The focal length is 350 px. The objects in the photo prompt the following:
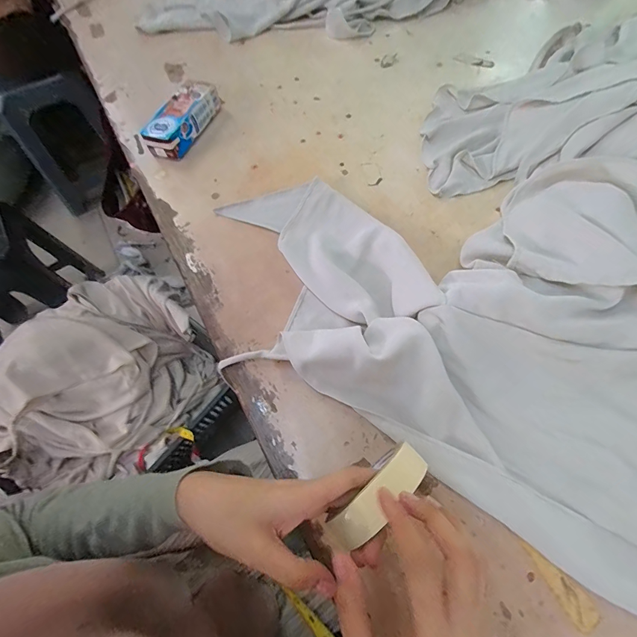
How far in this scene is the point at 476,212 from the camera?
18.48 inches

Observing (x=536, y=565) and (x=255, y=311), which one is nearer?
(x=536, y=565)

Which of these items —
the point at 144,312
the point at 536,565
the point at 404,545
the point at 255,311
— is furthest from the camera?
the point at 144,312

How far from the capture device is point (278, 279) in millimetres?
439

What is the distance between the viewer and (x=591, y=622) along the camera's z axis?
0.938 ft

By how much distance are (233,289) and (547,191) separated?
1.291 ft

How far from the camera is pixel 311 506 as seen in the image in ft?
0.762

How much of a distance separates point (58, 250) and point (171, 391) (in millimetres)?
731

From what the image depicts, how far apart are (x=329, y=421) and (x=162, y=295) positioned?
682 mm

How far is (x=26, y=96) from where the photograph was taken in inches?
44.48

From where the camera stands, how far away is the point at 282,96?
57.9 cm

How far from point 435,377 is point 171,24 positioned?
79.0cm

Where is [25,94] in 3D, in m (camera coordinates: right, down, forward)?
(-0.939, -0.717, 1.128)

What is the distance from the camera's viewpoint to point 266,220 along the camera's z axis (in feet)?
1.552

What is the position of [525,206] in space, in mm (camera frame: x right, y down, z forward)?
(244, -133, 415)

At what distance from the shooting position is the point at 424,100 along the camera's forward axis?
1.830ft

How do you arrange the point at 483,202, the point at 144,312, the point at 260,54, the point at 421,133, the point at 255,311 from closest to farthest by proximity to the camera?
1. the point at 255,311
2. the point at 483,202
3. the point at 421,133
4. the point at 260,54
5. the point at 144,312

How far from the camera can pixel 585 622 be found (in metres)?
0.286

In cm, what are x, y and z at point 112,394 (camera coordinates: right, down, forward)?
(-49.1, 18.2, 84.0)

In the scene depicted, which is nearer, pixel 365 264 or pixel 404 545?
pixel 404 545

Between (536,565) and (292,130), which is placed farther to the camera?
(292,130)

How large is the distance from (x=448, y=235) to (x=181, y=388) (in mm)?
772

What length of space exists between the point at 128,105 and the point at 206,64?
15.0 centimetres
